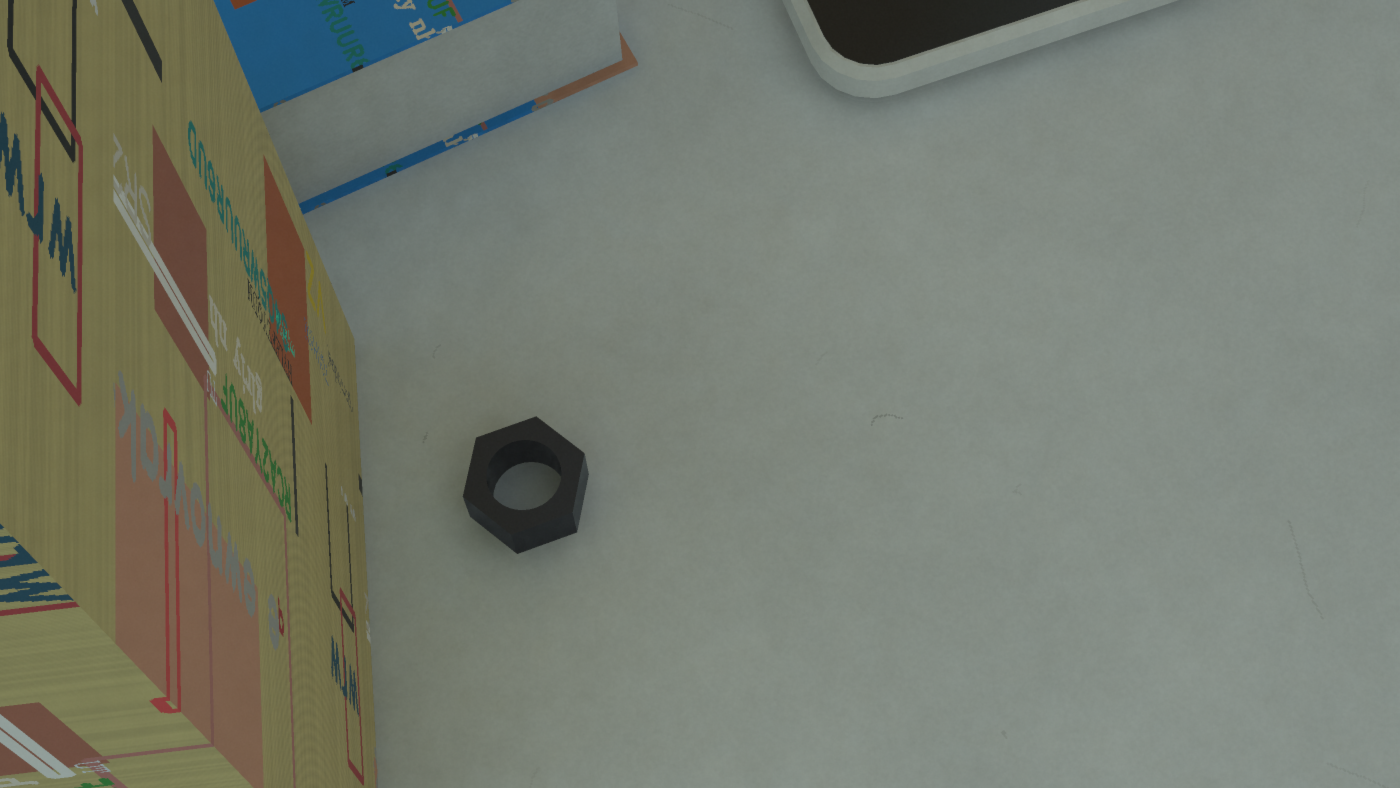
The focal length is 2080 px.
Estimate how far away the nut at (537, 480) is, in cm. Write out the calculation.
True span ≈ 1.8 cm
Edge pixels: (466, 506), (586, 463)
Span in the image = sqrt((586 - 466)^2 + (506 - 463)^2) = 127 px
Depth = focal length * true span / span in the image = 2080 * 1.8 / 127 = 29.5 cm
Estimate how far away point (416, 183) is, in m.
0.33
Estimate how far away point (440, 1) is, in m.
0.30
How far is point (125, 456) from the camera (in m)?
0.17
